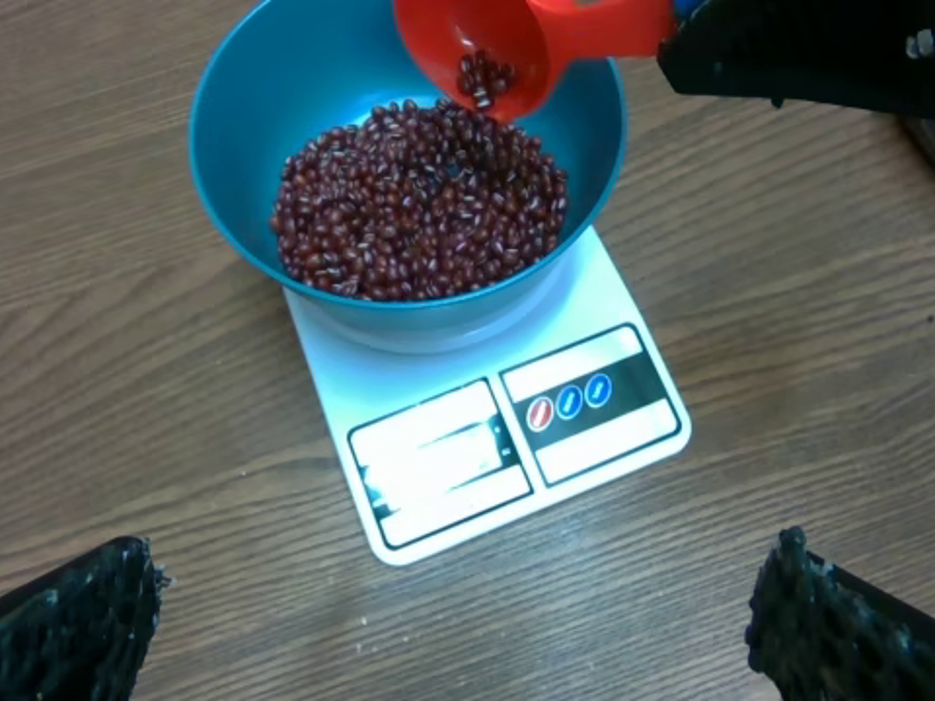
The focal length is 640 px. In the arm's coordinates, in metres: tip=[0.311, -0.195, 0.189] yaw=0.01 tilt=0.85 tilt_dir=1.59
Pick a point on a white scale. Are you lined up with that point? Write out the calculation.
White scale: at (495, 425)
Going straight down, the gripper lands at: (468, 599)
Offset right in the image ≈ 0.012 m
Offset up in the image ≈ 0.072 m
Image right, in the arm's axes = (cos(yaw), sin(yaw)) = (cos(0.01), sin(0.01)) = (1.000, 0.010)
Image up, in the arm's axes = (-sin(yaw), cos(yaw)) = (-0.010, 1.000)
Move = offset right · image right + offset up · image up = 0.012 · (1.000, 0.010) + 0.072 · (-0.010, 1.000) = (0.011, 0.072) m
Goal = tip + move = (0.311, -0.195) + (0.011, 0.072) = (0.322, -0.123) m
Distance to move = √(0.011² + 0.072²) = 0.073 m
Lined up (within 0.02 m)? 0.073 ≥ 0.02, so no
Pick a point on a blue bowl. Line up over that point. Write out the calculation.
Blue bowl: at (310, 65)
Going straight down, the gripper lands at: (468, 599)
Offset right in the image ≈ -0.073 m
Offset up in the image ≈ 0.226 m
Image right, in the arm's axes = (cos(yaw), sin(yaw)) = (cos(0.01), sin(0.01)) = (1.000, 0.010)
Image up, in the arm's axes = (-sin(yaw), cos(yaw)) = (-0.010, 1.000)
Move = offset right · image right + offset up · image up = -0.073 · (1.000, 0.010) + 0.226 · (-0.010, 1.000) = (-0.075, 0.225) m
Goal = tip + move = (0.311, -0.195) + (-0.075, 0.225) = (0.236, 0.030) m
Distance to move = √((-0.075)² + 0.225²) = 0.237 m
Lined up already (within 0.02 m)? 0.237 ≥ 0.02, so no
